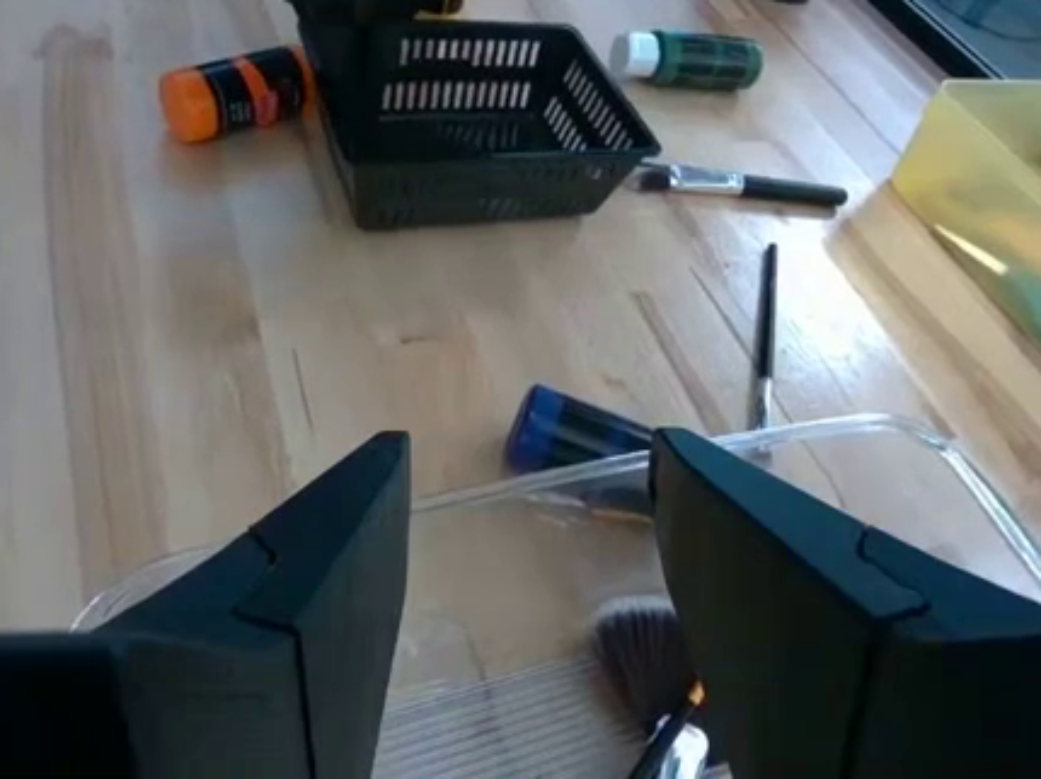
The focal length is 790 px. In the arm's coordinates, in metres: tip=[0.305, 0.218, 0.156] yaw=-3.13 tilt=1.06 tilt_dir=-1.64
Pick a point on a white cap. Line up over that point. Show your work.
White cap: pixel (635, 49)
Going straight down, the gripper lands at: (423, 757)
Offset right in the image ≈ 0.114 m
Offset up in the image ≈ 0.401 m
Image right, in the arm's axes = (cos(yaw), sin(yaw)) = (cos(-3.13), sin(-3.13)) = (-1.000, -0.012)
Image up, in the arm's axes = (-sin(yaw), cos(yaw)) = (0.012, -1.000)
Move = offset right · image right + offset up · image up = 0.114 · (-1.000, -0.012) + 0.401 · (0.012, -1.000) = (-0.109, -0.402) m
Goal = tip + move = (0.305, 0.218) + (-0.109, -0.402) = (0.196, -0.184) m
Length of the move = √((-0.109)² + (-0.402)²) = 0.417 m
Lined up before moving (within 0.02 m)? 0.417 ≥ 0.02, so no
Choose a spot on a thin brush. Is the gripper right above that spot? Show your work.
Thin brush: pixel (640, 647)
Going straight down, the gripper lands at: (423, 757)
Offset right in the image ≈ 0.068 m
Offset up in the image ≈ 0.032 m
Image right, in the arm's axes = (cos(yaw), sin(yaw)) = (cos(-3.13), sin(-3.13)) = (-1.000, -0.012)
Image up, in the arm's axes = (-sin(yaw), cos(yaw)) = (0.012, -1.000)
Move = offset right · image right + offset up · image up = 0.068 · (-1.000, -0.012) + 0.032 · (0.012, -1.000) = (-0.068, -0.033) m
Goal = tip + move = (0.305, 0.218) + (-0.068, -0.033) = (0.237, 0.185) m
Length of the move = √((-0.068)² + (-0.033)²) = 0.076 m
Lined up (within 0.02 m)? 0.076 ≥ 0.02, so no
